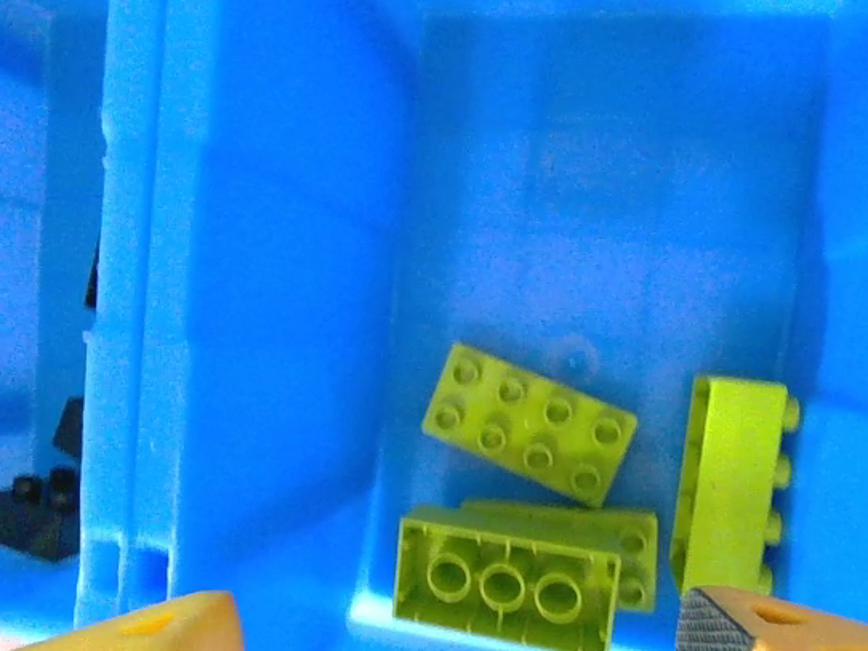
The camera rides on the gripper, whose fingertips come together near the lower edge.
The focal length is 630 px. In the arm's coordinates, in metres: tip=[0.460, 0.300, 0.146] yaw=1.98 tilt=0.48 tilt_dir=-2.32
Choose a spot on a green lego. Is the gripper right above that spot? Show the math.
Green lego: pixel (545, 432)
Going straight down, the gripper lands at: (532, 484)
Gap right in the picture ≈ 0.005 m
Gap up in the picture ≈ 0.019 m
Picture right, in the arm's axes = (cos(yaw), sin(yaw)) = (cos(1.98), sin(1.98)) = (-0.398, 0.917)
Picture up, in the arm's axes = (-sin(yaw), cos(yaw)) = (-0.917, -0.398)
Move = gap right × picture right + gap up × picture up = 0.005 × (-0.398, 0.917) + 0.019 × (-0.917, -0.398) = (-0.019, -0.003) m
Goal = tip + move = (0.460, 0.300) + (-0.019, -0.003) = (0.441, 0.297) m
Distance to move = √((-0.019)² + (-0.003)²) = 0.019 m
Lined up (within 0.02 m)? 0.019 < 0.02, so yes
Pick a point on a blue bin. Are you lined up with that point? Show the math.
Blue bin: pixel (630, 196)
Going straight down, the gripper lands at: (532, 484)
Gap right in the picture ≈ 0.032 m
Gap up in the picture ≈ 0.093 m
Picture right, in the arm's axes = (cos(yaw), sin(yaw)) = (cos(1.98), sin(1.98)) = (-0.398, 0.917)
Picture up, in the arm's axes = (-sin(yaw), cos(yaw)) = (-0.917, -0.398)
Move = gap right × picture right + gap up × picture up = 0.032 × (-0.398, 0.917) + 0.093 × (-0.917, -0.398) = (-0.098, -0.008) m
Goal = tip + move = (0.460, 0.300) + (-0.098, -0.008) = (0.362, 0.292) m
Distance to move = √((-0.098)² + (-0.008)²) = 0.098 m
Lined up (within 0.02 m)? 0.098 ≥ 0.02, so no
